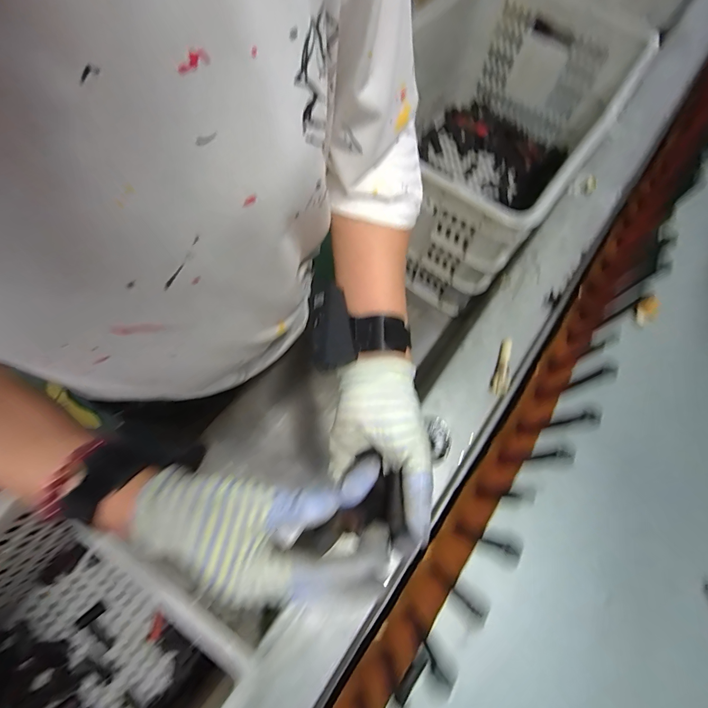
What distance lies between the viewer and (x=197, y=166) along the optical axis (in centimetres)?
17.9

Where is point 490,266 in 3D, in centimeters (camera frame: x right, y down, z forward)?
(22.4, -14.3, 60.1)

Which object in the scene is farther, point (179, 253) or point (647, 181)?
point (647, 181)

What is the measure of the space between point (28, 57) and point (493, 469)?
510mm

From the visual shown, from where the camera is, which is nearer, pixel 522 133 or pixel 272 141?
pixel 272 141

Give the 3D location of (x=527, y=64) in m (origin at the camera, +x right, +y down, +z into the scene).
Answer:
(0.357, -0.596, 0.755)

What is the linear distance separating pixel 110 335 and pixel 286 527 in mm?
170

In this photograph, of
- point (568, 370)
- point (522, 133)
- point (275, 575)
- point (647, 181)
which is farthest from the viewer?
point (522, 133)

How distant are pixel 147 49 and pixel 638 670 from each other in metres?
0.745

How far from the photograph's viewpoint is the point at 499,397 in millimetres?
517

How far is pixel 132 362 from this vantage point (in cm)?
24.9

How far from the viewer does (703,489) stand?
2.665 feet

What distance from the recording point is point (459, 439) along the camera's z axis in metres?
0.516

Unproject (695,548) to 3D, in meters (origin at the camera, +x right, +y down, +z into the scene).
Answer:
(0.743, 0.423, 0.785)

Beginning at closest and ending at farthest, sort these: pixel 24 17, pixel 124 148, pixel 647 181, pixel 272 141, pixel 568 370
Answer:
pixel 24 17 < pixel 124 148 < pixel 272 141 < pixel 568 370 < pixel 647 181

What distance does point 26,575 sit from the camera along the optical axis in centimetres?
47.1

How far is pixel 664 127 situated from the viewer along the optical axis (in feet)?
2.358

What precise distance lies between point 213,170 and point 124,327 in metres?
0.106

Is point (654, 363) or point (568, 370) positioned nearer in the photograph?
point (568, 370)

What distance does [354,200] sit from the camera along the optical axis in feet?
1.053

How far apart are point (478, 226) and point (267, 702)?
638 millimetres

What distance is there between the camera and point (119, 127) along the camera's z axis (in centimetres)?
15.4

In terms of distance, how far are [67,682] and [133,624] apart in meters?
0.101
